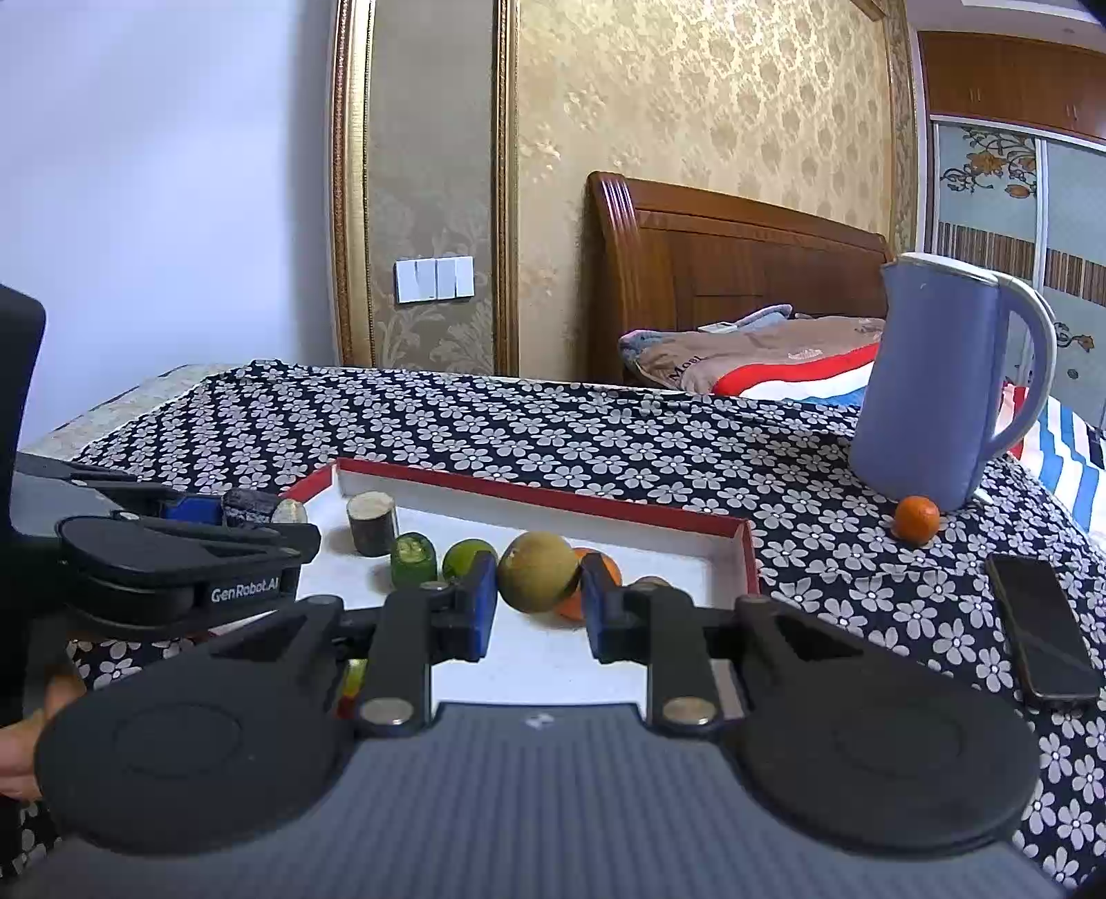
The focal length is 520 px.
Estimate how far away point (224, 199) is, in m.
0.837
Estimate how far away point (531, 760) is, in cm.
4.9
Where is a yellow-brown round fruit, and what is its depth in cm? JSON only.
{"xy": [538, 571], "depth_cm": 13.4}
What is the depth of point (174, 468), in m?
0.448
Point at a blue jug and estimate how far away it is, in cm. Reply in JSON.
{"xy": [930, 391], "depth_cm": 36.9}
